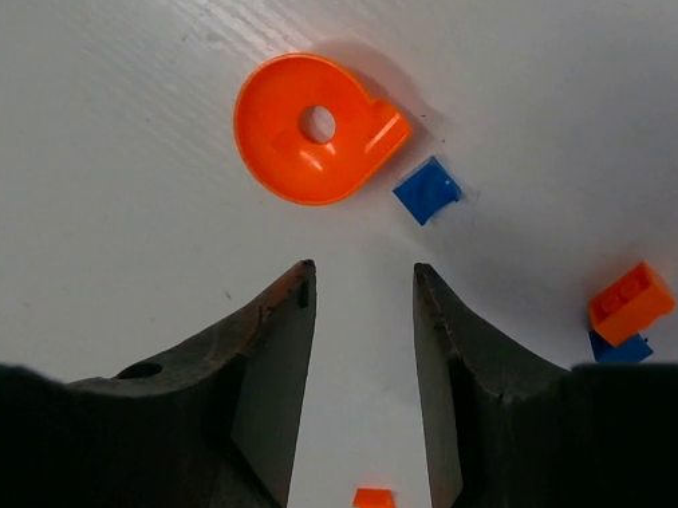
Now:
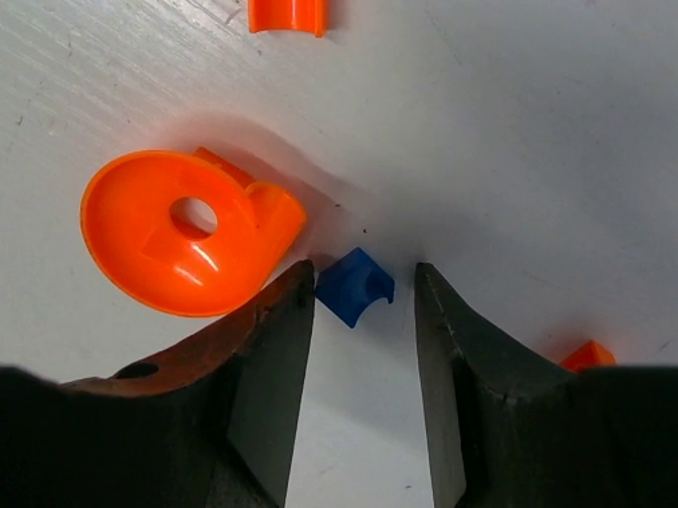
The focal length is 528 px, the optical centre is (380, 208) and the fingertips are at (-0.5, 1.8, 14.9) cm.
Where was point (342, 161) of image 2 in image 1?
[431, 75]
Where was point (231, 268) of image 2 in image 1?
[335, 170]
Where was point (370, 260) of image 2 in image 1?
[441, 169]
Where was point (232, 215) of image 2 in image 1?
[349, 124]
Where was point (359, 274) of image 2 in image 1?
[430, 181]
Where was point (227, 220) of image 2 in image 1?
[342, 129]
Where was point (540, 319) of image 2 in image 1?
[595, 237]
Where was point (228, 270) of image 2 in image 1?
[333, 171]
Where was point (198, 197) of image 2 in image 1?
[325, 106]
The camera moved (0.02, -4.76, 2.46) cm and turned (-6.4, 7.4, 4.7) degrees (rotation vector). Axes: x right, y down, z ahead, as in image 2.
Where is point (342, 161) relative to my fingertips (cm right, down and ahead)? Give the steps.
In image 1: (431, 75)
Lens distortion: small
With the camera's turn undone = (431, 75) rotated by (6.4, -7.4, -4.7) degrees = (349, 10)
Disparity in y = 10 − 161 = -151 px
Pixels from centre = 10 − 208 = -198 px
Depth = (focal length × move down − pixels from centre × move ahead) ÷ disparity = (528 × (-4.76) − (-198) × 2.46) ÷ (-151) = (-2513.28 − (-487.08)) ÷ (-151) = -2026.2 ÷ (-151) = 13.4 cm
Right of the camera = (x − centre x) × depth ÷ focal length = (342 − 380) × 13.4 ÷ 528 = -1.0 cm
Down from the camera = (y − centre y) × depth ÷ focal length = (161 − 208) × 13.4 ÷ 528 = -1.2 cm
Offset = (right, down, depth) − fingertips = (-1.0, -1.2, 13.4) − (-0.5, 1.8, 14.9) = (-0.5, -3.0, -1.5) cm
Between the fingers? no
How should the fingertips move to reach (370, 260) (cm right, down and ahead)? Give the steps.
In image 1: (441, 169)
Lens distortion: small
With the camera's turn undone = (441, 169) rotated by (6.4, -7.4, -4.7) degrees = (367, 107)
Disparity in y = 107 − 260 = -153 px
Pixels from centre = 107 − 208 = -101 px
Depth = (focal length × move down − pixels from centre × move ahead) ÷ disparity = (528 × (-4.76) − (-101) × 2.46) ÷ (-153) = (-2513.28 − (-248.46)) ÷ (-153) = -2264.82 ÷ (-153) = 14.8 cm
Right of the camera = (x − centre x) × depth ÷ focal length = (370 − 380) × 14.8 ÷ 528 = -0.3 cm
Down from the camera = (y − centre y) × depth ÷ focal length = (260 − 208) × 14.8 ÷ 528 = 1.5 cm
Offset = (right, down, depth) − fingertips = (-0.3, 1.5, 14.8) − (-0.5, 1.8, 14.9) = (0.2, -0.3, -0.1) cm
Between the fingers? yes
